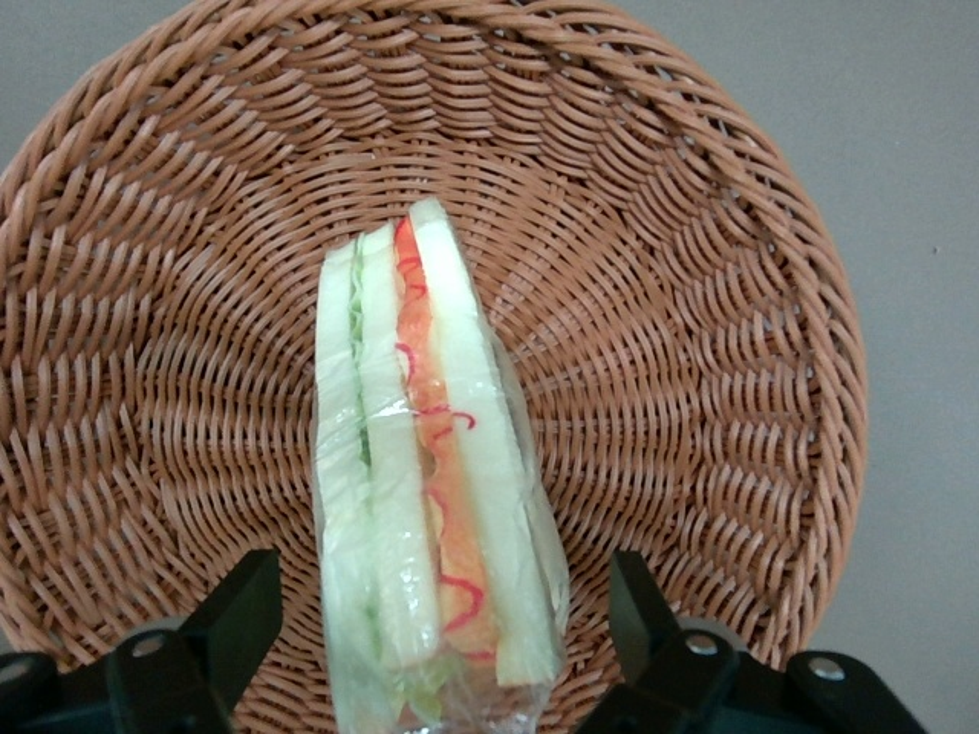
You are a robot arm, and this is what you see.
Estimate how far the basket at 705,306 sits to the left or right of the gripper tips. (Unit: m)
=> 0.089 right
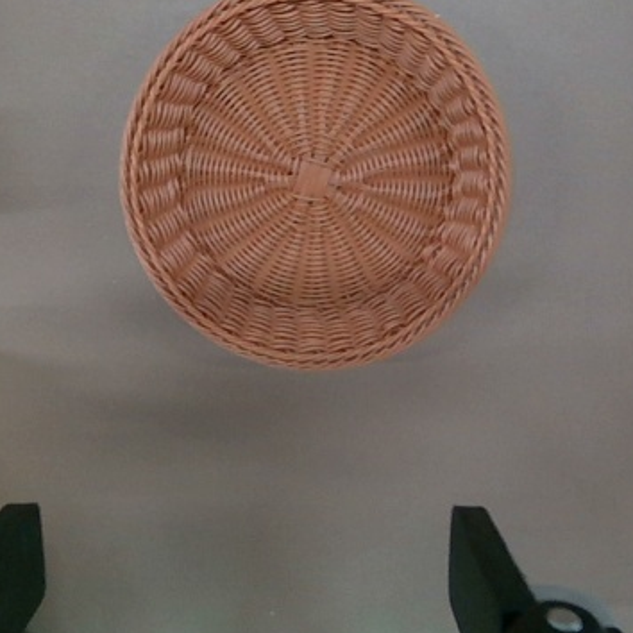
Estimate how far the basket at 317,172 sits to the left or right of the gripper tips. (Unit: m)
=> 0.026 right
